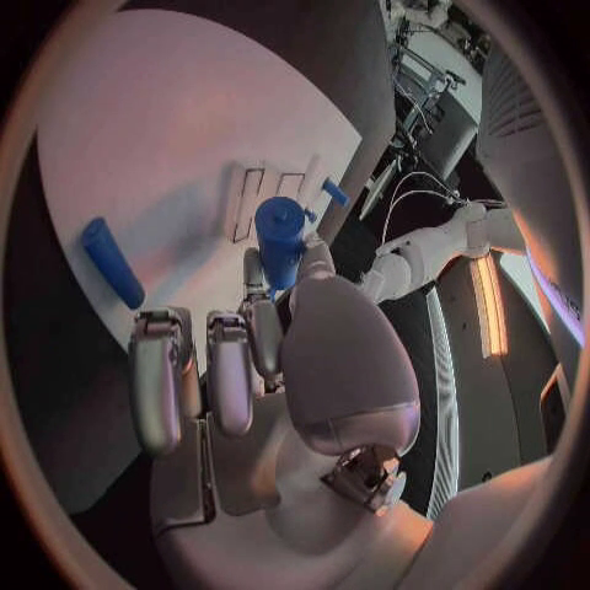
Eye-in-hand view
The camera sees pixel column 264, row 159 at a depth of 11.8cm.
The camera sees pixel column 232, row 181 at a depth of 10.6cm.
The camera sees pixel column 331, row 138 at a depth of 17.1cm.
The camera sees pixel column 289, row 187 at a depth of 14.4cm.
